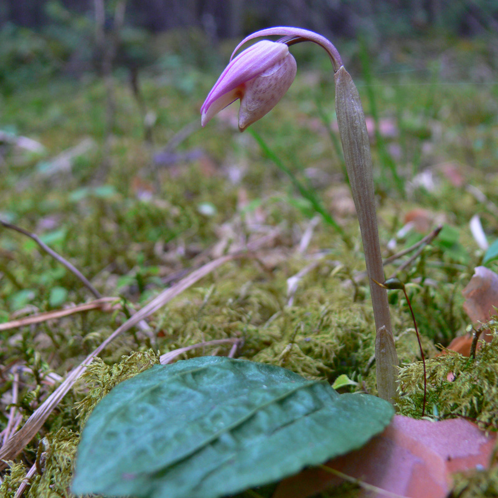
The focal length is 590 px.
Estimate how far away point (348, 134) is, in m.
0.124
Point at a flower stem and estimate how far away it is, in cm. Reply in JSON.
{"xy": [366, 220], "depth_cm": 12.8}
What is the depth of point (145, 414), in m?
0.112
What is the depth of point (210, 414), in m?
0.112
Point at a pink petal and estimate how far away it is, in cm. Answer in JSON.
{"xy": [244, 71], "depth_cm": 12.5}
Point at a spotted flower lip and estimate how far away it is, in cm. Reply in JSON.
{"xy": [253, 82], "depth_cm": 12.6}
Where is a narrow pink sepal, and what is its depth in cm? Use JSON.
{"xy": [299, 33], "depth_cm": 12.5}
